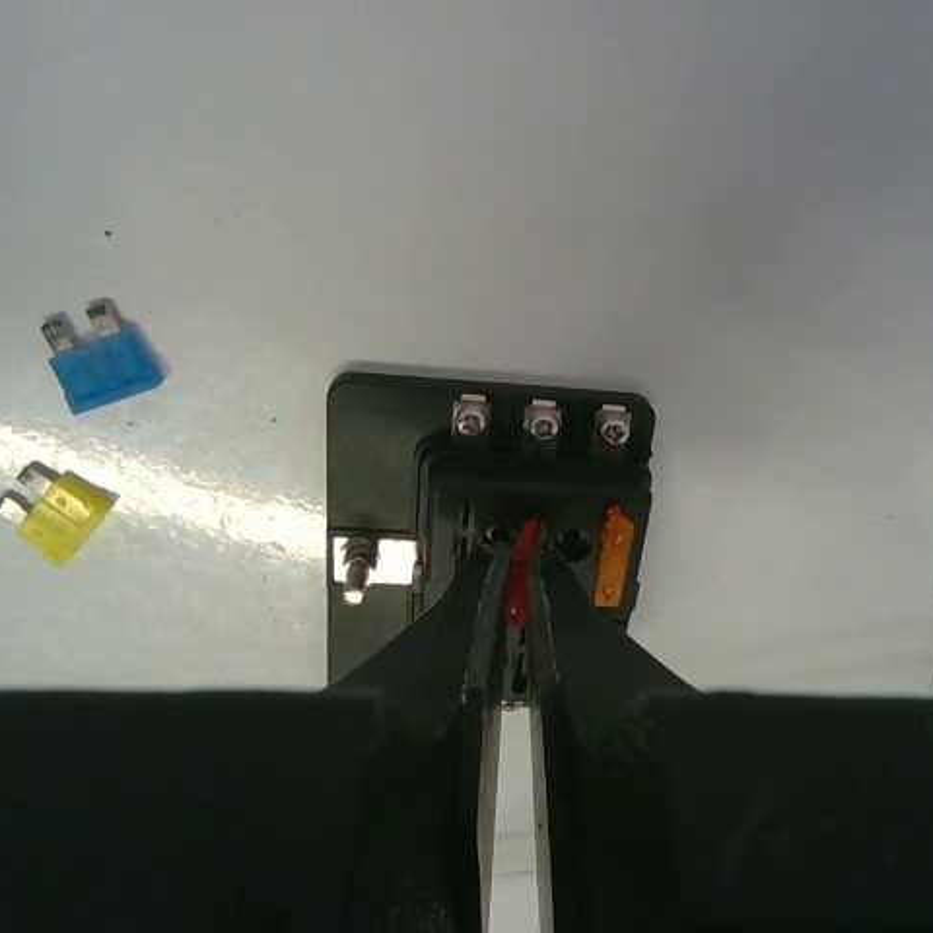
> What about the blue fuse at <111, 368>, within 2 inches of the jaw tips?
no
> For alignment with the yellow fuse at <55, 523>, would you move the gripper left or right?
left
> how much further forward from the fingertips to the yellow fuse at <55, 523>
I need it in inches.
0.6
